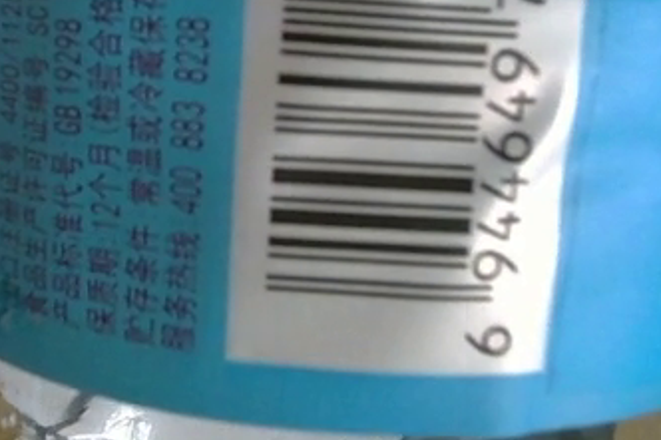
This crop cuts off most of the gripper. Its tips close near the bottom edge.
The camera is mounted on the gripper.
Question: From the tips of the fingers, how far is it to the blue label at [329, 54]?
Answer: 2.3 in

